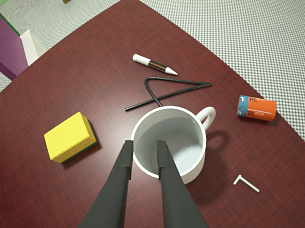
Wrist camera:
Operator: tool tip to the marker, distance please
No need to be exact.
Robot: Around 29 cm
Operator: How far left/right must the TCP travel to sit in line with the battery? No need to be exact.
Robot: 17 cm to the right
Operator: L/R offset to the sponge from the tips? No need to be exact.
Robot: 13 cm to the left
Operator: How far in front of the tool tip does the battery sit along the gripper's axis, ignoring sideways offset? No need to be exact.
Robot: Around 16 cm
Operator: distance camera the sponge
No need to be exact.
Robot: Around 35 cm
